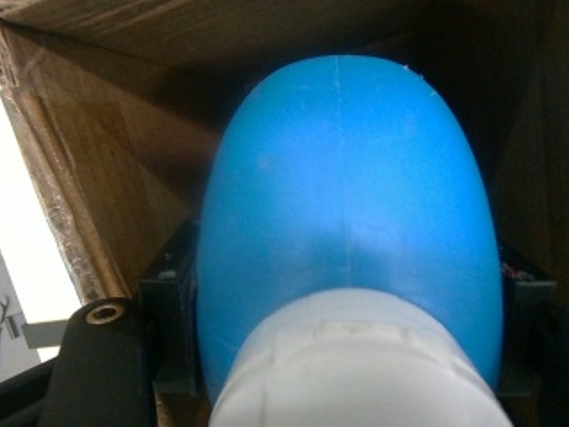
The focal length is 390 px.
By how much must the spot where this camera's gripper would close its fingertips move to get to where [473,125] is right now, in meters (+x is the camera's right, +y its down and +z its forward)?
(0.048, -0.035, 0.007)

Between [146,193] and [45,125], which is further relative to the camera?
[146,193]

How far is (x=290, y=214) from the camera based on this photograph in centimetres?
6.7

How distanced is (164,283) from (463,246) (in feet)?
0.178

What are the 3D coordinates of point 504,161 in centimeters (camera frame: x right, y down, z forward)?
(6.0, -1.4, 10.4)

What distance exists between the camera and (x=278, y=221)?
6.8 centimetres

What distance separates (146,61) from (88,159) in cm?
4.1

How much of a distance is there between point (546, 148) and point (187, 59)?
0.089 meters

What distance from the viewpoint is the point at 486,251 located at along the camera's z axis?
7.0 centimetres

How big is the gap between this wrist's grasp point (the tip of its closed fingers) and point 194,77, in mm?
66

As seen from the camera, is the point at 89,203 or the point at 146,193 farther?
the point at 146,193

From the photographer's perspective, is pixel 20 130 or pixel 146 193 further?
pixel 146 193

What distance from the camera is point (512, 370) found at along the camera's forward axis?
0.073m

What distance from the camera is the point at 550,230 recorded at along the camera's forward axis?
0.074 metres

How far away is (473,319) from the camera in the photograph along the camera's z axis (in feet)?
0.219

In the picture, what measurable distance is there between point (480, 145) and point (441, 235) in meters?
0.065

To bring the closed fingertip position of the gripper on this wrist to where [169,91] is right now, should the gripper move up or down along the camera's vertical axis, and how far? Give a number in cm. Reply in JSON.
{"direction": "up", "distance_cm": 4.4}

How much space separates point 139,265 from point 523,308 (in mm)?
73

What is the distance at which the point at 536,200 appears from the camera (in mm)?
91

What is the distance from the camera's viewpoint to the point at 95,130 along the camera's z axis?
8.1 centimetres

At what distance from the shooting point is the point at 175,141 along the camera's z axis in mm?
115

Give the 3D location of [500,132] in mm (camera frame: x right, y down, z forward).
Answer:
(58, -22, 103)

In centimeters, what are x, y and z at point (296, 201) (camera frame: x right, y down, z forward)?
(0.2, -0.2, 6.7)

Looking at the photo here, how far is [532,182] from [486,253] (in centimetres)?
3.4

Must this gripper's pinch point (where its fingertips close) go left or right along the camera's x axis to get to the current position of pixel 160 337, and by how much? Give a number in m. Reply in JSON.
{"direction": "left", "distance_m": 0.035}
